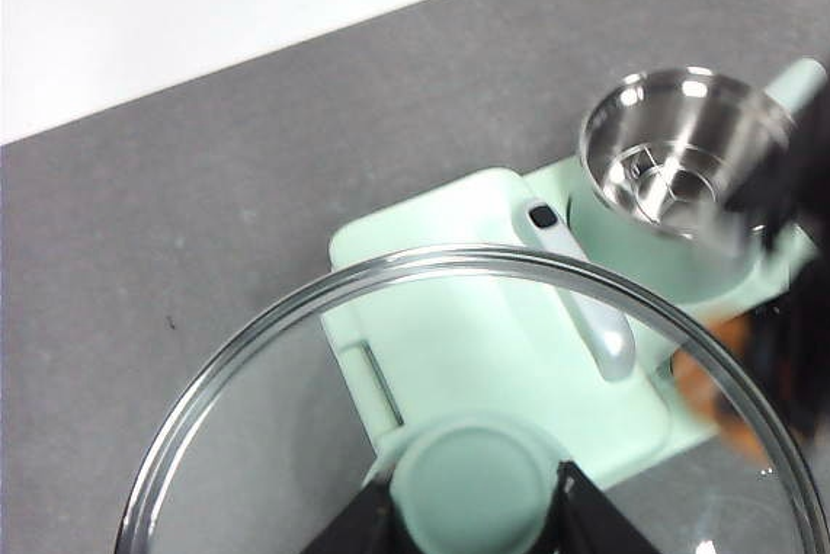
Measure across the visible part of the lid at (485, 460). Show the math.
Actual size ≈ 15.5 cm
Opposite edges: (146, 460), (801, 460)
Size in pixels = 801 − 146 = 655 px
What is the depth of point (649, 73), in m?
0.486
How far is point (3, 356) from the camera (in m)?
0.553
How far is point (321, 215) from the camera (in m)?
0.615
